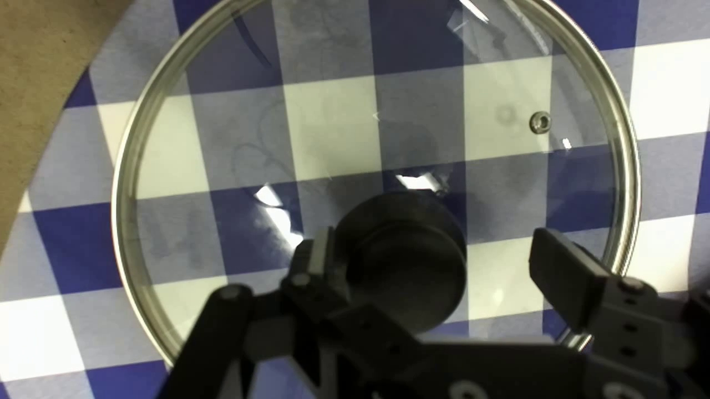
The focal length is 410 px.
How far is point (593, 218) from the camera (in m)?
0.207
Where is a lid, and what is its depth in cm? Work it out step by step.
Pixel: (324, 103)
Opposite edges: (114, 183), (638, 166)
Size in the image = sqrt((638 - 114)^2 + (183 - 166)^2) = 524 px
Physical size: about 24.4 cm
Depth = focal length * physical size / size in the image = 410 * 24.4 / 524 = 19.1 cm
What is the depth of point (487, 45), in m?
0.179
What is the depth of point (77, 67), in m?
0.834
